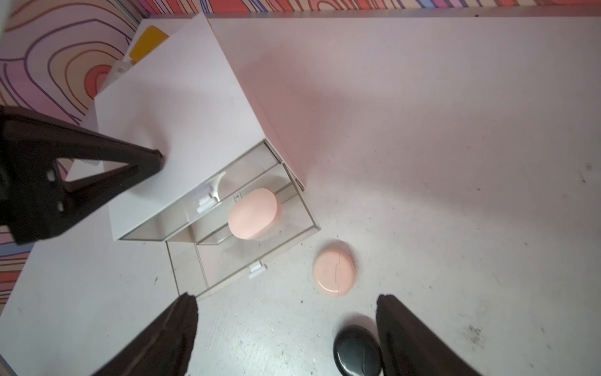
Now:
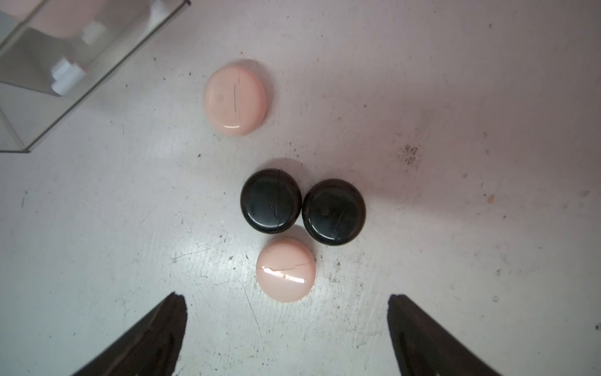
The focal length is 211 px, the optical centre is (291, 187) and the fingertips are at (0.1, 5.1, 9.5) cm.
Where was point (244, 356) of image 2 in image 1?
out of view
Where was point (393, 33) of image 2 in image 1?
[448, 239]
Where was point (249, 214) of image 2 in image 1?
[340, 362]
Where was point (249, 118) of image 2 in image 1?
[344, 287]
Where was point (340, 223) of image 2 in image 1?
out of view
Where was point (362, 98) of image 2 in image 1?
[427, 280]
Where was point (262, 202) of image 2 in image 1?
[352, 355]
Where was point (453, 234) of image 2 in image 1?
out of view
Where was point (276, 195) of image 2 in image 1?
[364, 354]
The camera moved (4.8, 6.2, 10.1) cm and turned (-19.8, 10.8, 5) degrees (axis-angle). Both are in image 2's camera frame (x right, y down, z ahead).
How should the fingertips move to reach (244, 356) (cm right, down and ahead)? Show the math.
Same point in image 1: out of view, so can't triangulate
Depth ≈ 19.6 cm
Right of the camera ≈ -4.3 cm
Down from the camera ≈ 14.7 cm
Offset = (right, down, depth) - fingertips = (-4.3, 14.7, 19.6) - (0.1, 5.1, 9.5) = (-4.4, 9.6, 10.1) cm
Would the fingertips close on that exact spot? no
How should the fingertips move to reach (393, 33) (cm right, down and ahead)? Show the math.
Same point in image 1: (448, 239)
Lens distortion: small, but non-square pixels can throw off triangulation
Depth ≈ 16.0 cm
Right of the camera ≈ 7.9 cm
Down from the camera ≈ -10.9 cm
Offset = (right, down, depth) - fingertips = (7.9, -10.9, 16.0) - (0.1, 5.1, 9.5) = (7.8, -16.0, 6.5) cm
Would the fingertips close on that exact spot? no
